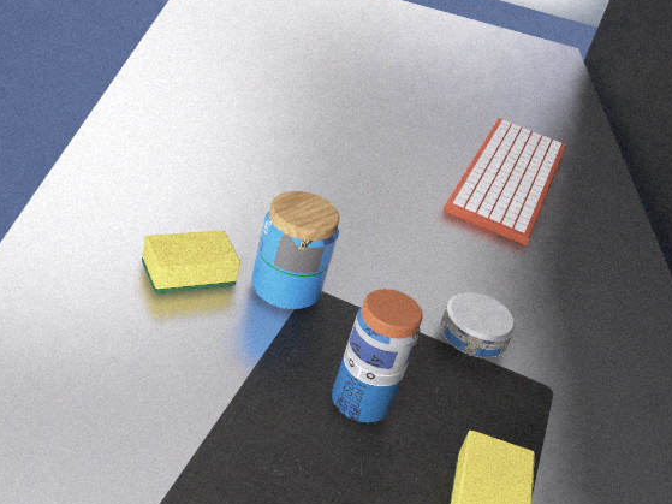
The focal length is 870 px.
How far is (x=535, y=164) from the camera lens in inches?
55.70

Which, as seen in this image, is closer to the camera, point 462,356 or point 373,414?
point 373,414

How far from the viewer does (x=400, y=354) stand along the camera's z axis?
2.728ft

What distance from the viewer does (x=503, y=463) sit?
831 millimetres

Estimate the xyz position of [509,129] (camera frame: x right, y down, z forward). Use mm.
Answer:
(302, -214, 1506)

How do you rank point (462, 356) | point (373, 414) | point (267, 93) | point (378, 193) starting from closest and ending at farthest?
1. point (373, 414)
2. point (462, 356)
3. point (378, 193)
4. point (267, 93)

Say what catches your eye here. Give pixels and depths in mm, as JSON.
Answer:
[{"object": "jar", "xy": [376, 355], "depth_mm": 830}, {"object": "keyboard", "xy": [507, 181], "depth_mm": 1351}, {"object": "sponge", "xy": [491, 491], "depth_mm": 800}, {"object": "can", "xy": [477, 325], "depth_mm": 1004}]

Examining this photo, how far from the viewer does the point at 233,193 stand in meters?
1.17

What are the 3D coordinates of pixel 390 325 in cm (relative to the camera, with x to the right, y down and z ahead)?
(5.0, 6.8, 81.2)

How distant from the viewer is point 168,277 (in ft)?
3.17

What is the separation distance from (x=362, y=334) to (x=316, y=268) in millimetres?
161

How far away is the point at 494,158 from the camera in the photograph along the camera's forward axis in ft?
4.58

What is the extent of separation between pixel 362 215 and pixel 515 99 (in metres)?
0.60

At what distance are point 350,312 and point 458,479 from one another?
10.55 inches

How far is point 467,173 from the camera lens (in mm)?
1339

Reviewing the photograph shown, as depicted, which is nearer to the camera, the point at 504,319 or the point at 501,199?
the point at 504,319

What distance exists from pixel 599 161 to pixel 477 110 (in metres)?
0.24

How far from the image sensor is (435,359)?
3.261 ft
